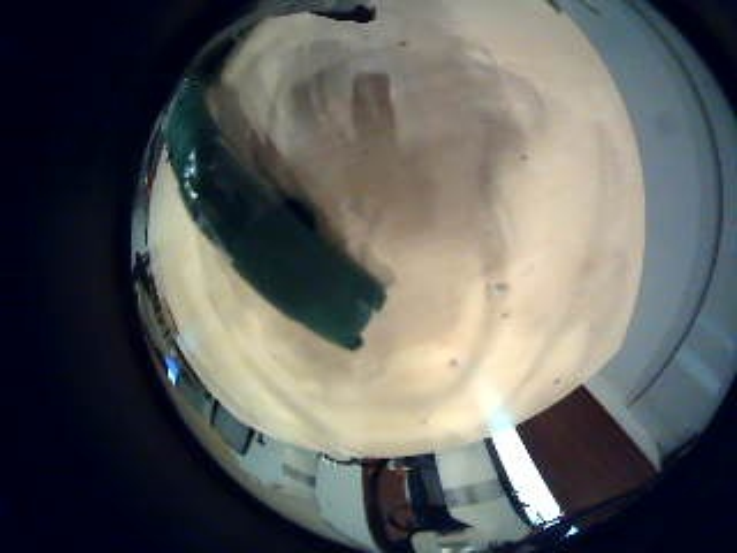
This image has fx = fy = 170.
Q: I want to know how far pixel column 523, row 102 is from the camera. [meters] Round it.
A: 0.07
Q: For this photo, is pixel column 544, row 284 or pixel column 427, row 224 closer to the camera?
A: pixel column 427, row 224
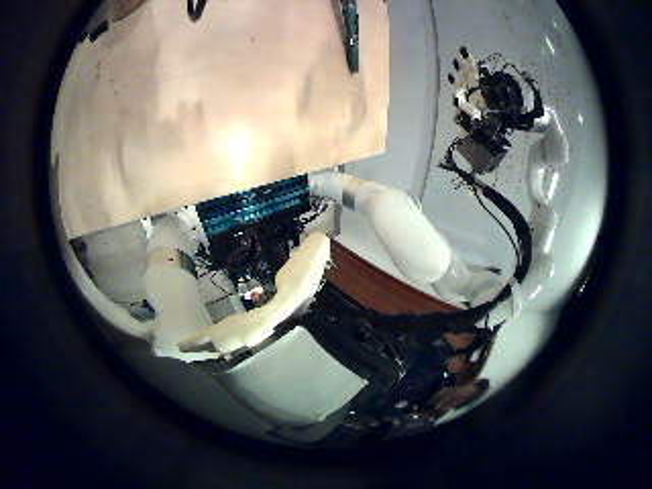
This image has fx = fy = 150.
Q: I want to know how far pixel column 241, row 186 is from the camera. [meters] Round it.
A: 0.29
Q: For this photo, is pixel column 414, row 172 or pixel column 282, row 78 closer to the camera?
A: pixel column 282, row 78
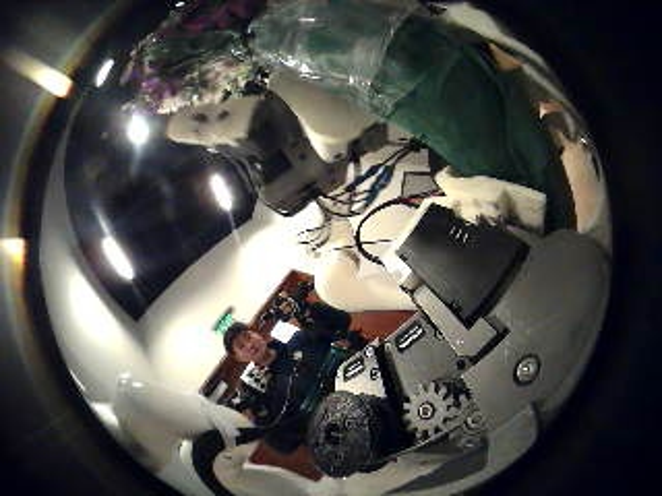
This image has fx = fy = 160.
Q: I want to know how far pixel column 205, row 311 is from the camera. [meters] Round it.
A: 1.41
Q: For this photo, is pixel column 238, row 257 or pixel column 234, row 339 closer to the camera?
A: pixel column 234, row 339
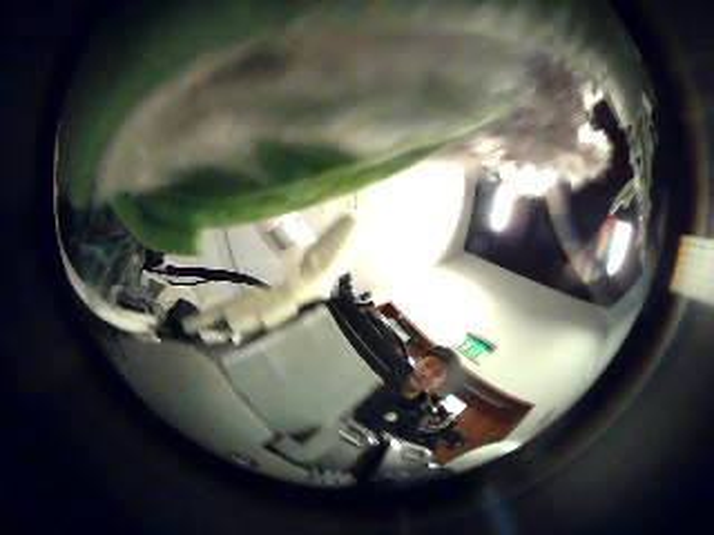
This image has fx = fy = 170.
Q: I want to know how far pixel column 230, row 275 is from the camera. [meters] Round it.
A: 0.19
